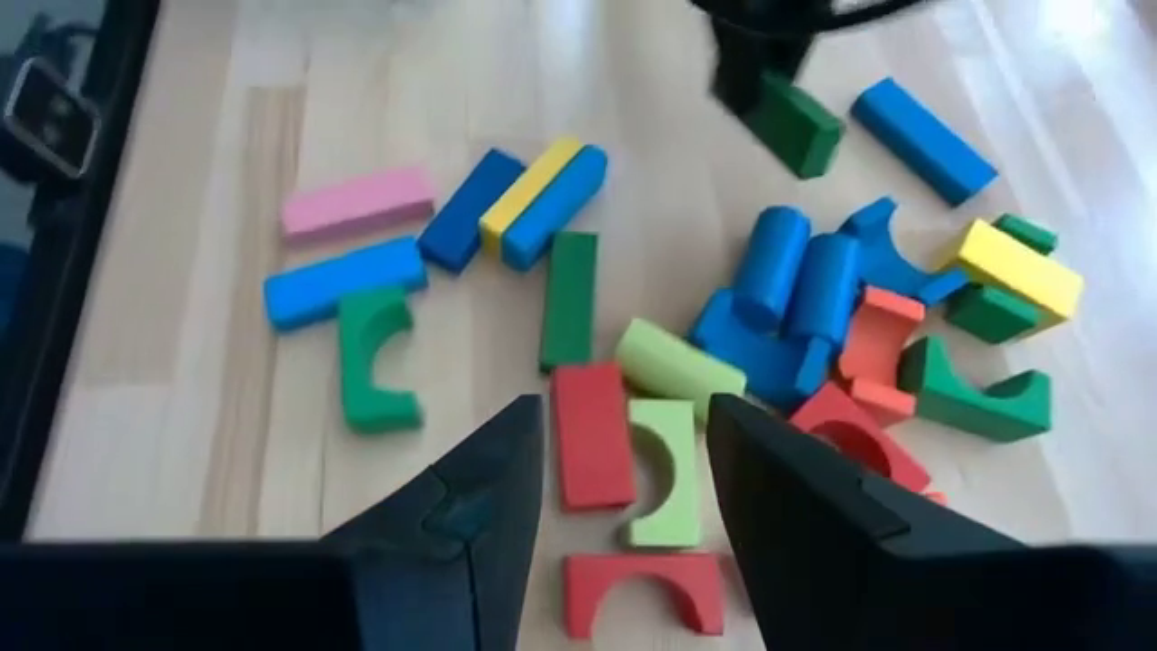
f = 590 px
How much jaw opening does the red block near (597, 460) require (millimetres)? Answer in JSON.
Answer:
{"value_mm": 30}
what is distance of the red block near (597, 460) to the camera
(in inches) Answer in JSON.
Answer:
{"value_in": 9.6}
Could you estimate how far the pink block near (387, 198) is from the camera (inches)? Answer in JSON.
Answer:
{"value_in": 12.2}
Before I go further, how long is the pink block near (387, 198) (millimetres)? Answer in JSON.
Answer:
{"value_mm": 77}
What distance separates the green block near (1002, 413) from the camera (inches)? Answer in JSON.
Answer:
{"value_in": 10.5}
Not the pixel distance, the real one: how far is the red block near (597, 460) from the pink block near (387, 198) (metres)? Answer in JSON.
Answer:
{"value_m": 0.177}
